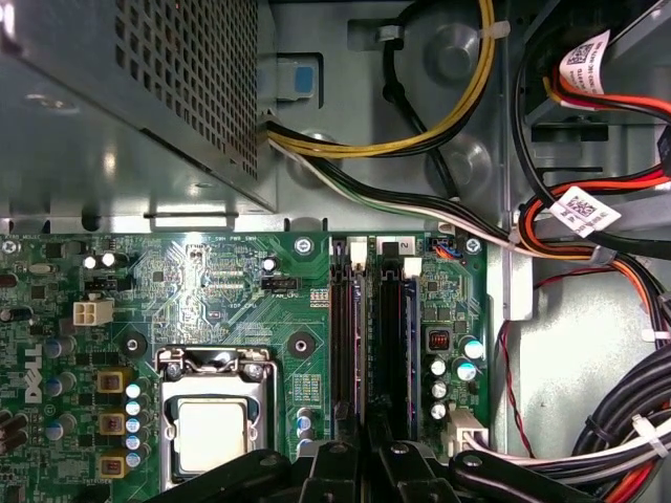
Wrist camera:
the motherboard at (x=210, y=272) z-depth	182 millimetres
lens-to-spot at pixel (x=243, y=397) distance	177 millimetres
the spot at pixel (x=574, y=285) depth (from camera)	191 millimetres
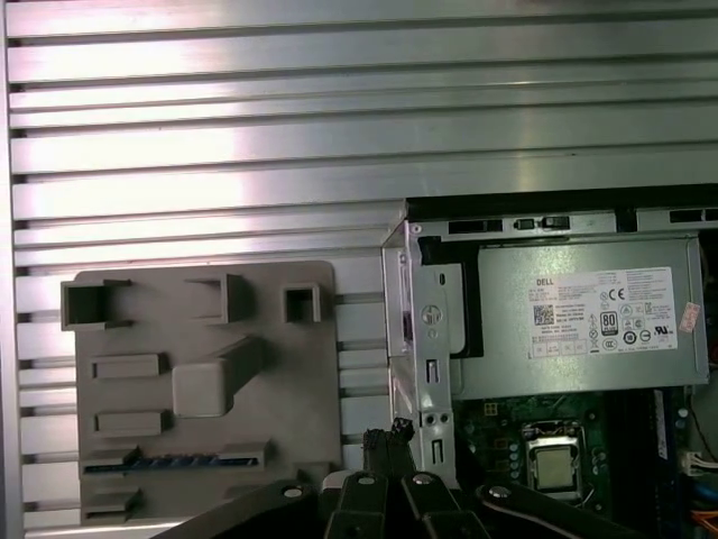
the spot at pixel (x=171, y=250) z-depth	381 millimetres
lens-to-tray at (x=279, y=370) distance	373 millimetres
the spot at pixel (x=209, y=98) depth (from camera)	385 millimetres
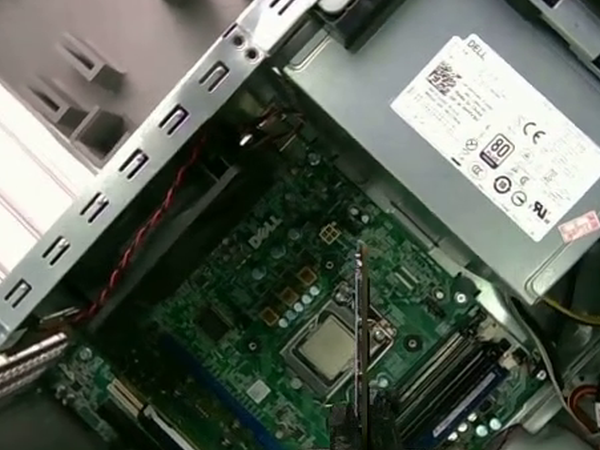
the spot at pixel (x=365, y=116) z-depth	203 millimetres
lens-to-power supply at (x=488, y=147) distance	198 millimetres
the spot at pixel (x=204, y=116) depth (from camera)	196 millimetres
